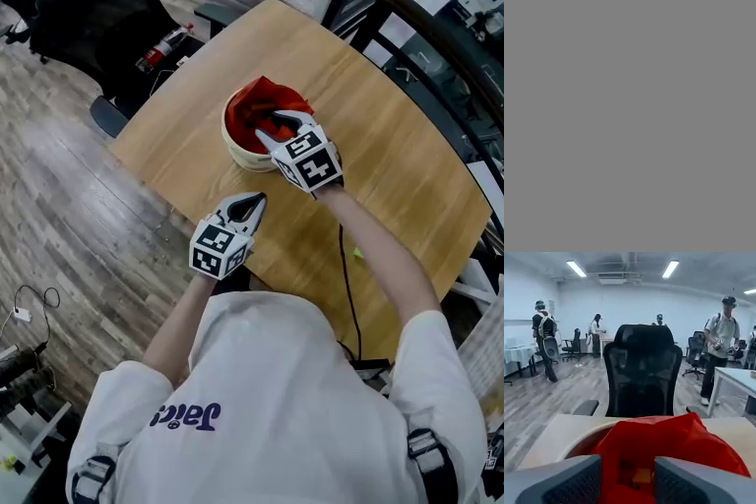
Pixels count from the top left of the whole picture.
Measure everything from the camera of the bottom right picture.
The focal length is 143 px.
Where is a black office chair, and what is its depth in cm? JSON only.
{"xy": [641, 373], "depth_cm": 90.9}
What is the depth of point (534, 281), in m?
3.349
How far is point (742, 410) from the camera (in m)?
2.031
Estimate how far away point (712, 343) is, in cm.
190.4
